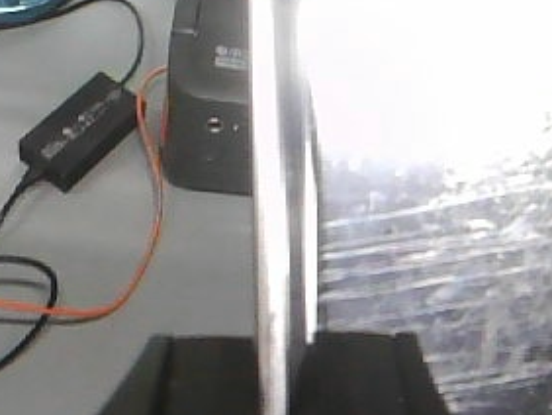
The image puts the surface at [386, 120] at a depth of 171 mm.
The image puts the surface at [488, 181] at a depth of 167 mm.
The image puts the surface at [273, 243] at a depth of 126 mm.
